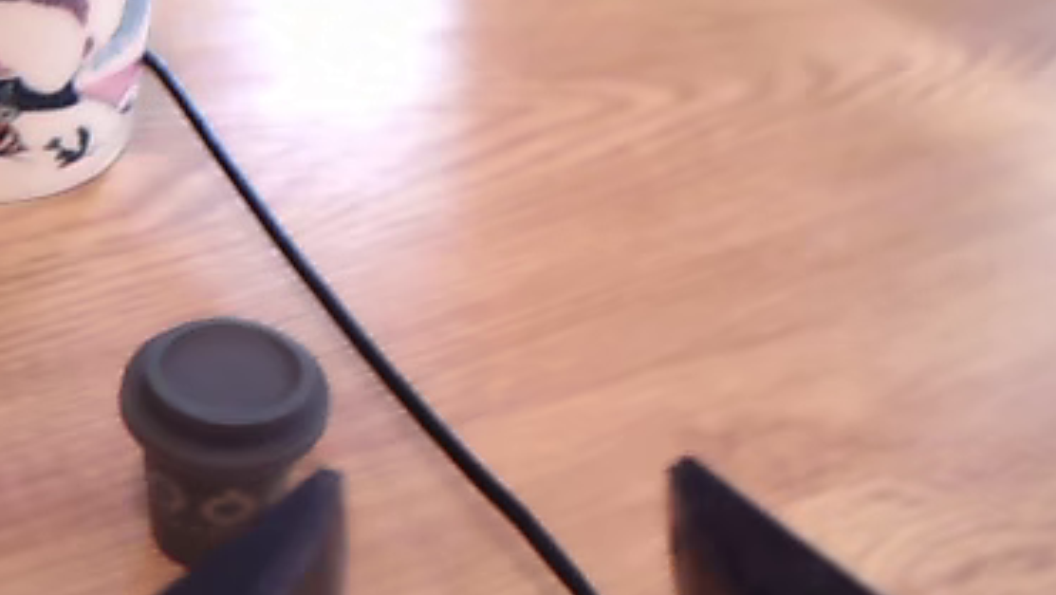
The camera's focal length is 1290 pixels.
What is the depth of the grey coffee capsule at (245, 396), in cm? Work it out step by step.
True size ~ 3.4 cm
Endpoints: (143, 473), (307, 350)
Size in pixels = sqrt((307 - 143)**2 + (473 - 350)**2) = 205 px
Depth = focal length * true size / size in pixels = 1290 * 3.4 / 205 = 21.4 cm
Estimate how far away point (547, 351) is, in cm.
30.1
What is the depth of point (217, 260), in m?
0.304
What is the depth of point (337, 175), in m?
0.343
